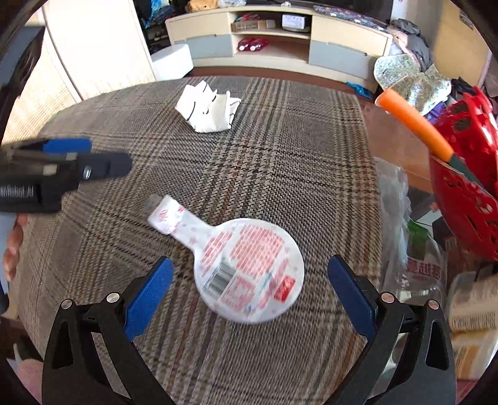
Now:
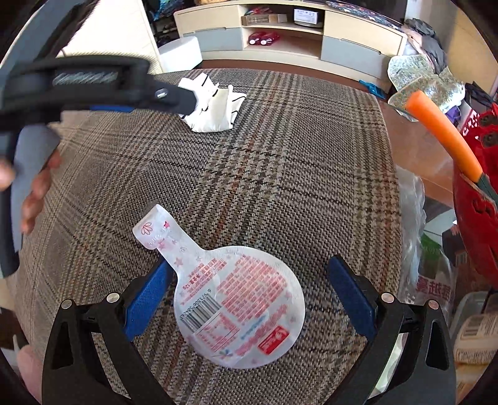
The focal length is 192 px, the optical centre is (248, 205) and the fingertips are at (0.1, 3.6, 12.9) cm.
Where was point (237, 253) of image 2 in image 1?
[239, 224]
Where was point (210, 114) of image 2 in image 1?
[211, 117]
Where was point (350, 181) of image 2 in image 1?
[332, 168]
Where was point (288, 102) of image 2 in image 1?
[278, 105]
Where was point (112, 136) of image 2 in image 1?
[119, 138]
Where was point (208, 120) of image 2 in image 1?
[209, 121]
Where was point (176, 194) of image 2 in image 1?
[185, 183]
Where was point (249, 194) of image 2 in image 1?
[247, 181]
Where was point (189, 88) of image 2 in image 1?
[191, 94]
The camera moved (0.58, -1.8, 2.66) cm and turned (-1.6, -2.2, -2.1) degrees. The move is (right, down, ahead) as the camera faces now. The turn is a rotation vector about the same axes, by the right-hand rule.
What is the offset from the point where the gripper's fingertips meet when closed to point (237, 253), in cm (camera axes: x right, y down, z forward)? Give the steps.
Match in image 1: (239, 224)
Lens distortion: small
Corrected for the turn = (239, 224) rotated by (1.6, 2.2, 2.1) degrees = (246, 218)
Disparity in y = 218 - 253 = -35 px
Pixels from centre = 218 - 205 = 13 px
Depth = (focal length * move down - pixels from centre * move ahead) / disparity = (192 * (-1.8) - 13 * 2.66) / (-35) = (-345.6 - 34.58) / (-35) = -380.18 / (-35) = 10.9 cm
Right of the camera = (x - centre x) * depth / focal length = (237 - 248) * 10.9 / 192 = -0.6 cm
Down from the camera = (y - centre y) * depth / focal length = (253 - 205) * 10.9 / 192 = 2.7 cm
Offset = (right, down, depth) - fingertips = (-0.6, 2.7, 10.9) - (0.1, 3.6, 12.9) = (-0.7, -0.9, -2.0) cm
Between the fingers? maybe
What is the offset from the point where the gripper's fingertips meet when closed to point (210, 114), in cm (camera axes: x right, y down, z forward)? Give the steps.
Match in image 1: (211, 117)
Lens distortion: too large to triangulate
Depth ≈ 16.5 cm
Right of the camera ≈ -3.6 cm
Down from the camera ≈ -8.6 cm
Offset = (right, down, depth) - fingertips = (-3.6, -8.6, 16.5) - (0.1, 3.6, 12.9) = (-3.7, -12.2, 3.6) cm
Between the fingers? no
